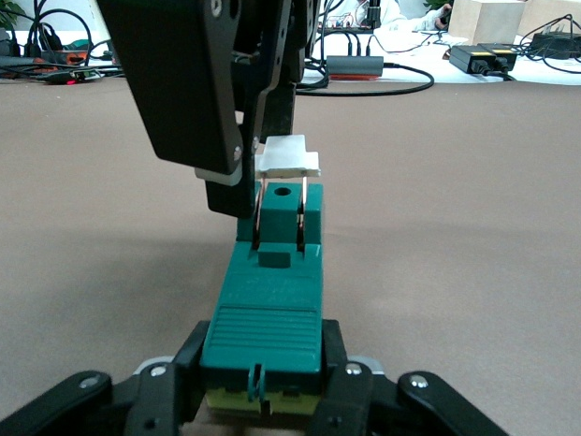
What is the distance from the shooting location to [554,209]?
25.6 cm

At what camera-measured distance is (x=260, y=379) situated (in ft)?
0.406

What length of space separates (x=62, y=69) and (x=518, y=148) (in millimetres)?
690

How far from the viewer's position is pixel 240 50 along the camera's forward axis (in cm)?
13.6

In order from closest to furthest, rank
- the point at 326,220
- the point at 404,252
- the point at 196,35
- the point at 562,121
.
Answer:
the point at 196,35, the point at 404,252, the point at 326,220, the point at 562,121

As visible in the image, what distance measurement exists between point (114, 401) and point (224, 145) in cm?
8.8

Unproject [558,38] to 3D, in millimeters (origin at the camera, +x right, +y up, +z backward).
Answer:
(520, 348, -693)

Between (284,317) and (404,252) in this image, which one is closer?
(284,317)

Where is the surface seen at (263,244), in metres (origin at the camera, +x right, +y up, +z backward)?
(-0.013, -0.013, -0.172)

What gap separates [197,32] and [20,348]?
167 mm

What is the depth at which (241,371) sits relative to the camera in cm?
12.5

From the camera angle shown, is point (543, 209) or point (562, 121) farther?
point (562, 121)

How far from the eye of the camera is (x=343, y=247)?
8.92 inches

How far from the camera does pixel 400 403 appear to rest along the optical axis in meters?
0.106

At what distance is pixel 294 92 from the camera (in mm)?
204

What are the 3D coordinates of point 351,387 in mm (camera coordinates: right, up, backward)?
(18, -50, -106)

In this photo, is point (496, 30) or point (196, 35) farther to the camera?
point (496, 30)

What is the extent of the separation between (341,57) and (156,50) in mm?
540

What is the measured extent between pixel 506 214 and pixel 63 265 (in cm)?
29.4

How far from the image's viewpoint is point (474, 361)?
0.157 m

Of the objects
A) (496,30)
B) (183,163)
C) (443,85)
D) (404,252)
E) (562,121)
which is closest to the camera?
(183,163)

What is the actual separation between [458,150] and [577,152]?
110 millimetres

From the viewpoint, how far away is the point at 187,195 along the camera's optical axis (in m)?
0.285
